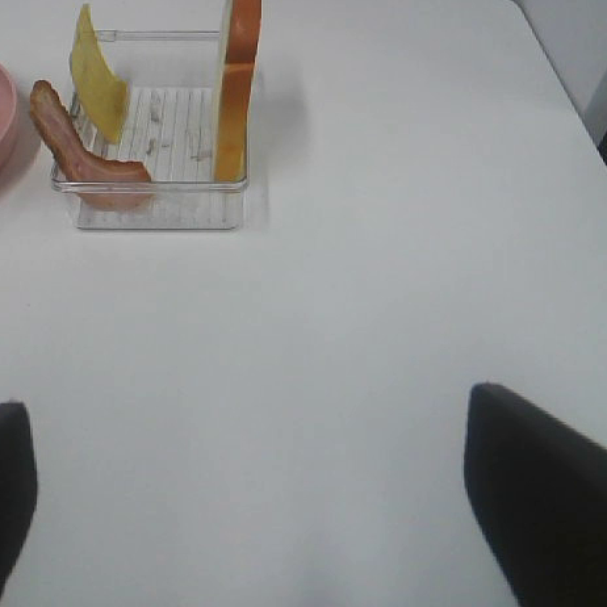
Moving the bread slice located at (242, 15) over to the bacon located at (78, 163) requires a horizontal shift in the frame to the left.
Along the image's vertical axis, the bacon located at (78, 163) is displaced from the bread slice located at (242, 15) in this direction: down.
